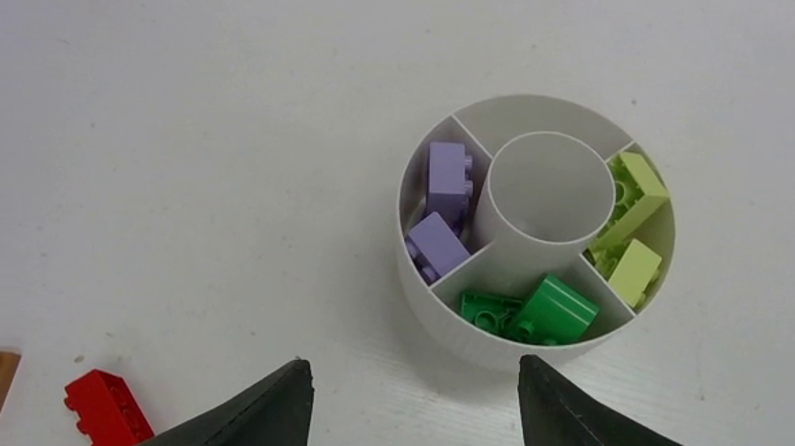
Input: In the wrist camera image, does the red brick seen at [108, 411] need to be moved right or left to be at the round white divided plastic dish seen at [438, 326]?
Output: right
Input: On the screen, to get to the round white divided plastic dish seen at [438, 326], which vertical direction does the red brick seen at [108, 411] need to take?
Output: up
